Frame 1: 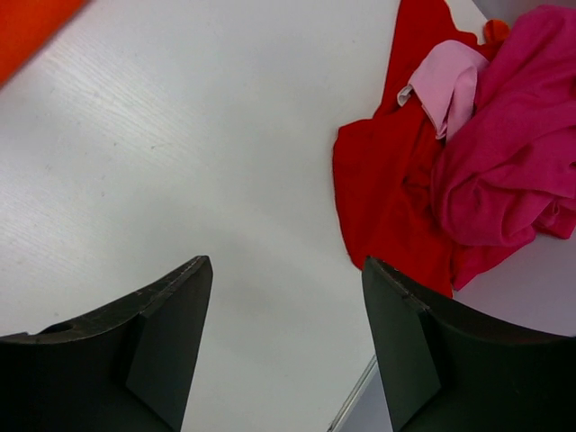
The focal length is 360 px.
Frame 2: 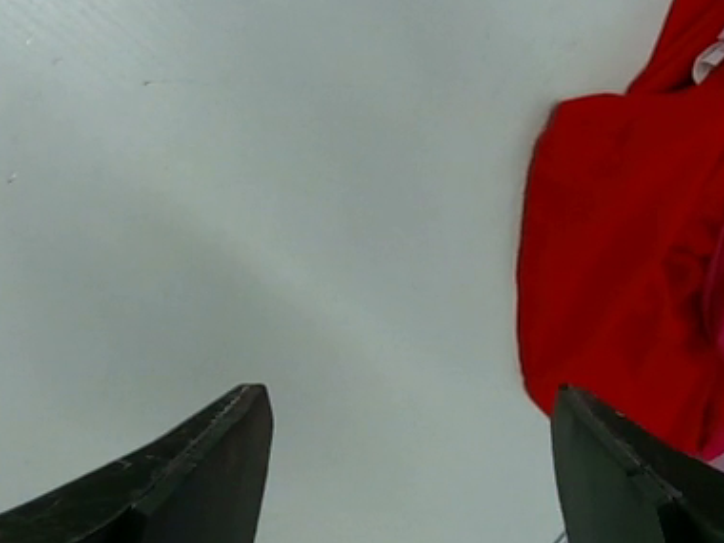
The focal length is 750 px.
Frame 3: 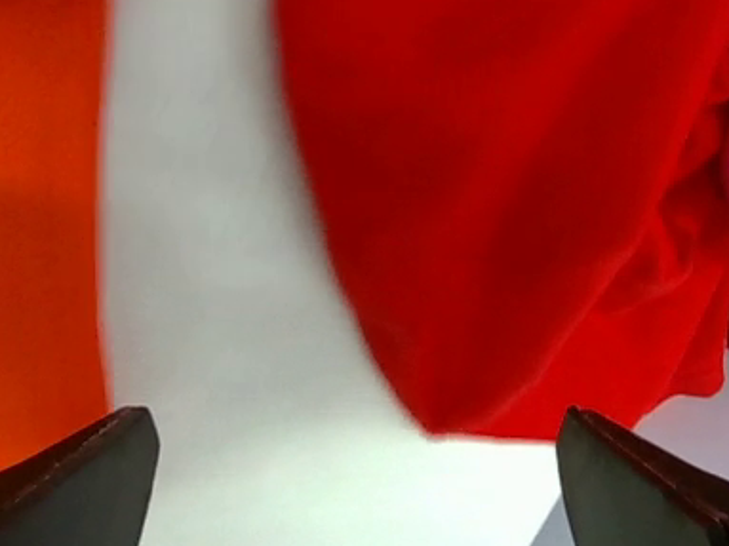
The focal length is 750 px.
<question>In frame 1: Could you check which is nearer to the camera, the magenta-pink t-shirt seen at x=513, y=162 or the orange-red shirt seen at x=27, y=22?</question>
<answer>orange-red shirt</answer>
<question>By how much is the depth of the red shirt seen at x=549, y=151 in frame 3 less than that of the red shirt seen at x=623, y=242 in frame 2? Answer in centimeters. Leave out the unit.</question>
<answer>24.1</answer>
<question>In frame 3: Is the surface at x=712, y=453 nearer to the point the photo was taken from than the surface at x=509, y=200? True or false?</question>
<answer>False.</answer>
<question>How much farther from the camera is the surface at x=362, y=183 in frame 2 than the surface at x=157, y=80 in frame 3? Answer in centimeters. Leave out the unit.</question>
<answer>22.8</answer>
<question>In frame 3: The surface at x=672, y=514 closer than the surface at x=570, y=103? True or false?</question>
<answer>True.</answer>
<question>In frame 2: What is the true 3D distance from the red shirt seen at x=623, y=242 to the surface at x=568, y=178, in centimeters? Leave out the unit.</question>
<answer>4.6</answer>
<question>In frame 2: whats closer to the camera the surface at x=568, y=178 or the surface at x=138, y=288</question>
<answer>surface at x=138, y=288</answer>
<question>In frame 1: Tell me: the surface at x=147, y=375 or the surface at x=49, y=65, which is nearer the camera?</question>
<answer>surface at x=147, y=375</answer>
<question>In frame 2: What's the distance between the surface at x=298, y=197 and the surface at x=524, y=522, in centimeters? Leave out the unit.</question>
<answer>27.4</answer>
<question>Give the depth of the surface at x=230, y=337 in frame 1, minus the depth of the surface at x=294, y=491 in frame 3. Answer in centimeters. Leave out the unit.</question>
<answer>18.7</answer>
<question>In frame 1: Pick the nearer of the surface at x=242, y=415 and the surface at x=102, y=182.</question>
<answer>surface at x=102, y=182</answer>
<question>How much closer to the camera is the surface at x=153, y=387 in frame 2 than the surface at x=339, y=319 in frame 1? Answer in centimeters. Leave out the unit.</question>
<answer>10.1</answer>
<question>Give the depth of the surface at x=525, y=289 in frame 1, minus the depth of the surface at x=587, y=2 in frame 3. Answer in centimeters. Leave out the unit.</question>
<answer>30.7</answer>
